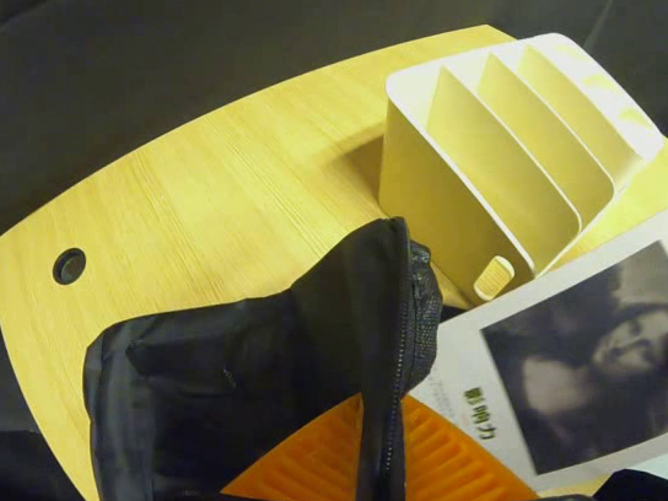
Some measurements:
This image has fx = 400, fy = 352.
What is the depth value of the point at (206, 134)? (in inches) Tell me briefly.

The point at (206, 134) sits 22.1 in from the camera.

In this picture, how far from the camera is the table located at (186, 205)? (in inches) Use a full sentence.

The table located at (186, 205) appears at a camera distance of 19.7 in.

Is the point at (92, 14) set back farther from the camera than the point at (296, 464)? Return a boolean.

true

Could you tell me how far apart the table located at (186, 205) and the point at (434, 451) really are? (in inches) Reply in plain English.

Straight-line distance, the table located at (186, 205) to the point at (434, 451): 19.1 in.

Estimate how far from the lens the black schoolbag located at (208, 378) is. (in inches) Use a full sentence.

The black schoolbag located at (208, 378) has a depth from the camera of 12.5 in.

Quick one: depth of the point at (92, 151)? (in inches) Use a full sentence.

In camera coordinates, the point at (92, 151) has a depth of 19.5 in.

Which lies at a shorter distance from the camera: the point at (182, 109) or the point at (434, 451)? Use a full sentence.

Between the point at (182, 109) and the point at (434, 451), the one closer to the camera is the point at (434, 451).

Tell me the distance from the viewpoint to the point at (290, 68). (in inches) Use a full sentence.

The point at (290, 68) appears at a camera distance of 23.2 in.

